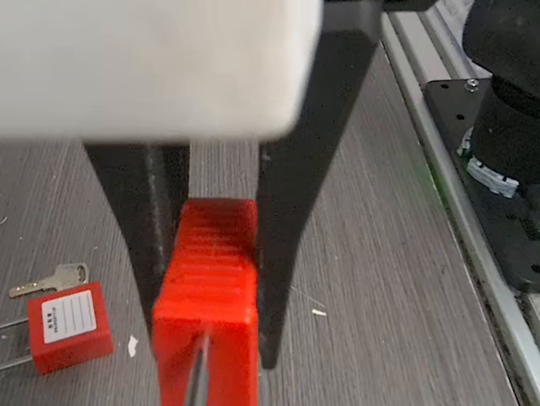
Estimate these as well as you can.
Comparing how far the spot at pixel (448, 396) and the spot at pixel (172, 299) are from the camera, the farther is the spot at pixel (448, 396).
Looking through the camera, the spot at pixel (440, 182) is about 0.439 meters away.
In this image, the depth of the spot at pixel (339, 73) is roughly 0.103 meters.
Looking at the spot at pixel (525, 381) and the spot at pixel (418, 52), the camera sits closer to the spot at pixel (525, 381).
